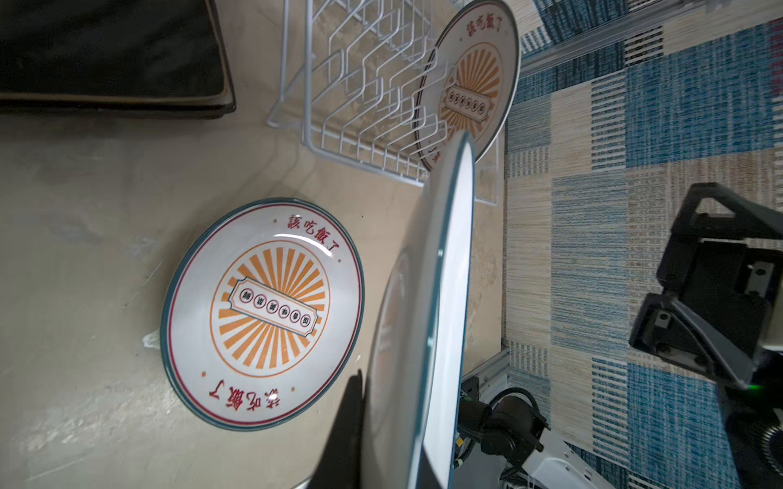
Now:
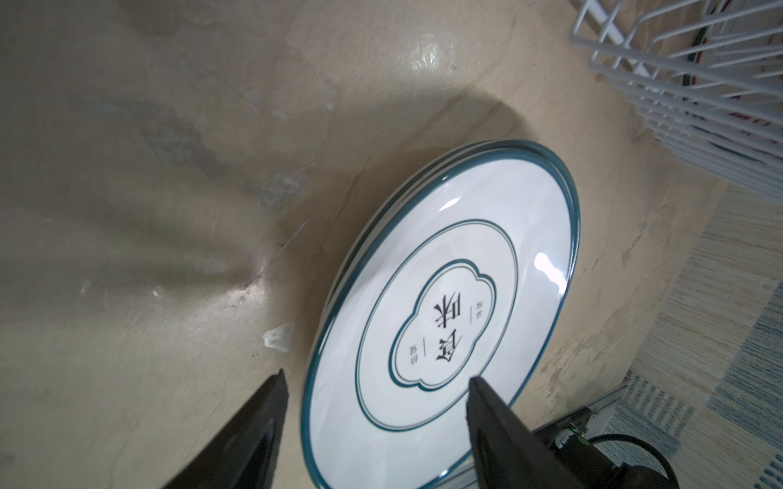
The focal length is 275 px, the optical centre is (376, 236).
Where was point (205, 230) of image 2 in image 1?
[93, 274]
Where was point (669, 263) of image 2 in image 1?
[487, 250]
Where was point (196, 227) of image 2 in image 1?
[87, 274]
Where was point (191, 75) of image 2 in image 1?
[78, 197]
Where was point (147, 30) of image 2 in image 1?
[52, 181]
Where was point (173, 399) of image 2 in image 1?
[76, 394]
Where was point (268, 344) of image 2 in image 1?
[147, 345]
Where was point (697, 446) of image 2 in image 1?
[556, 375]
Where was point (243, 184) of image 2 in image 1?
[115, 245]
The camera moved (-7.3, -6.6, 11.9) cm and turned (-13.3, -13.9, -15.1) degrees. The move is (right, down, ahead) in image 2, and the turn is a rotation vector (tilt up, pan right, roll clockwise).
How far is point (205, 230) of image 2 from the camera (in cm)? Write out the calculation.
Same point in image 1: (93, 274)
Lens distortion: small
Without the rotation = (93, 274) rotated by (13.3, 13.9, 15.1) degrees = (207, 154)
Parallax in y = 154 − 230 = -76 px
Pixels from centre = 154 − 236 = -82 px
Depth = (focal length × move down − pixels from centre × move ahead) ÷ parallax = (275 × (-6.6) − (-82) × 11.9) ÷ (-76) = (-1815 − (-975.8)) ÷ (-76) = -839.2 ÷ (-76) = 11.0 cm
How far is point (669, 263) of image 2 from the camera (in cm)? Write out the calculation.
Same point in image 1: (487, 250)
Lens distortion: small
Without the rotation = (487, 250) rotated by (13.3, 13.9, 15.1) degrees = (575, 226)
Parallax in x = 575 − 669 = -94 px
Pixels from centre = 575 − 376 = 199 px
Depth = (focal length × move right − pixels from centre × move ahead) ÷ parallax = (275 × (-7.3) − 199 × 11.9) ÷ (-94) = (-2007.5 − 2368.1) ÷ (-94) = -4375.6 ÷ (-94) = 46.5 cm
